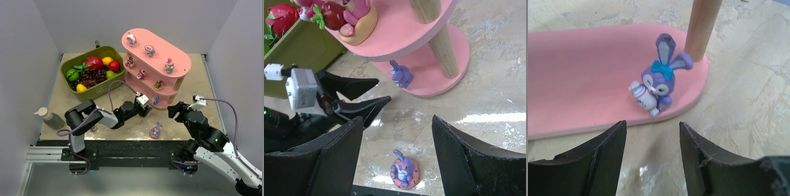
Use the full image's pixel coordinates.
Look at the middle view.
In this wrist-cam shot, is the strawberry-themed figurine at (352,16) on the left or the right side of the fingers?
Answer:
Left.
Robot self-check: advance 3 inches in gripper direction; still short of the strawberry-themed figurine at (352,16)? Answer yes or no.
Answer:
Yes.
